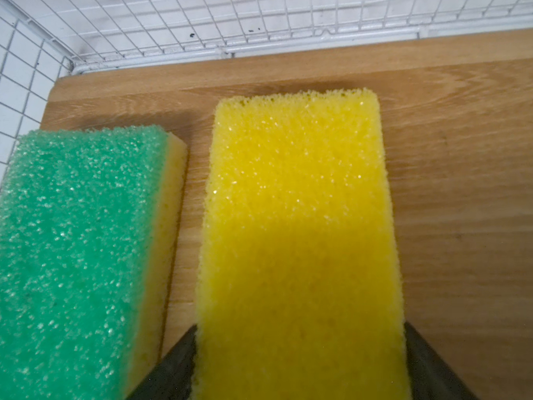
**From the camera's viewpoint, would 'go right of the green sponge seen at (69, 258)' be a good hint for finding the yellow sponge seen at (298, 218)?**
Yes.

**A vertical line sweeps across the photo from right to left. Which does it reach last, the green sponge seen at (69, 258) or the yellow sponge seen at (298, 218)?**
The green sponge.

